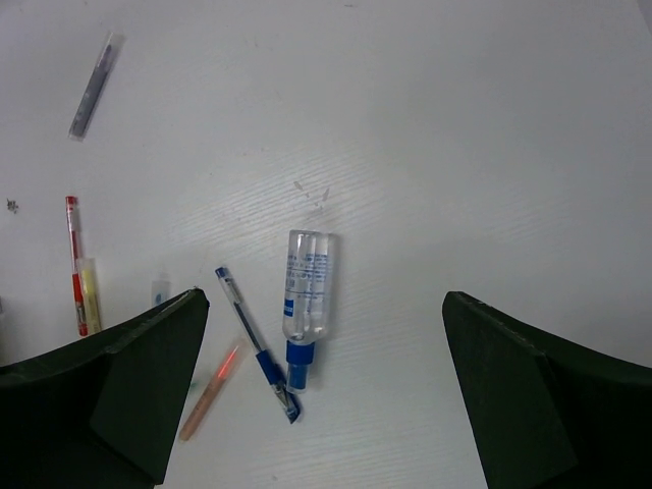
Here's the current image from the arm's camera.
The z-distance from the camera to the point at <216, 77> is 37.0 centimetres.
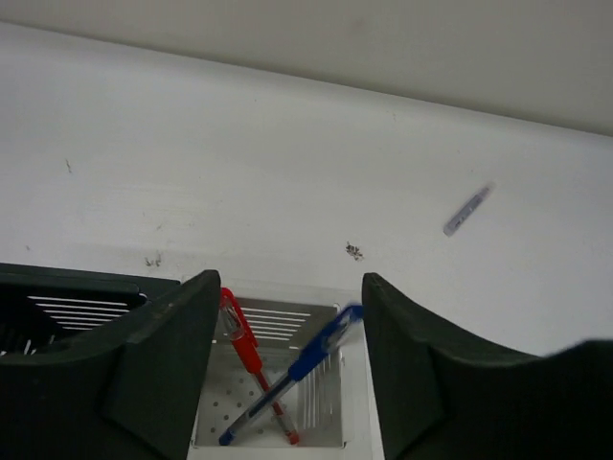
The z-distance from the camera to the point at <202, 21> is 43.6 centimetres.
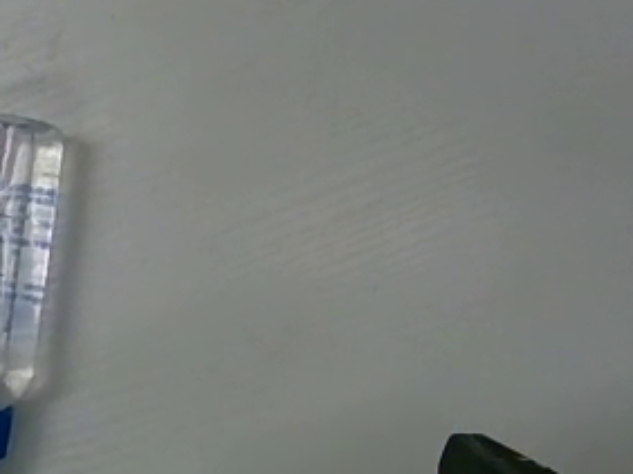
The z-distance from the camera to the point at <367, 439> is 28.5 centimetres.
